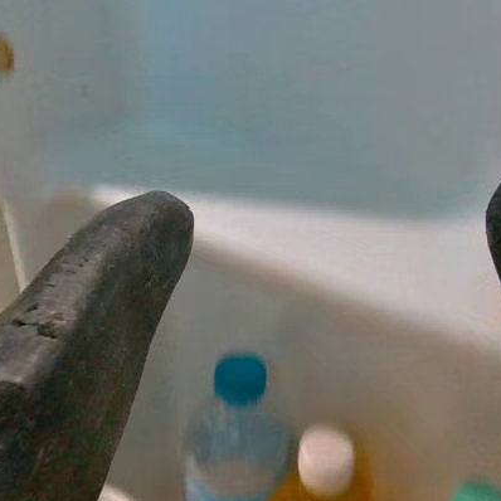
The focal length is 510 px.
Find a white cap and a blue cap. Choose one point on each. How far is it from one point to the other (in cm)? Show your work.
White cap: at (325, 447), depth ≈ 25.7 cm
Blue cap: at (241, 375), depth ≈ 28.1 cm
Offset across the image ≈ 5.4 cm
Depth offset = 28.1 − 25.7 = 2.4 cm
Distance = √(offset across the image² + depth offset²) = √(5.4² + 2.4²) = 5.9 cm
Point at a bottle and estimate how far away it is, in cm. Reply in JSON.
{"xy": [236, 443], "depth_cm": 29.0}
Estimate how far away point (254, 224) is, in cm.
20.6
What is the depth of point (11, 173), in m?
0.235
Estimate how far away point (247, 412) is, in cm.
28.7
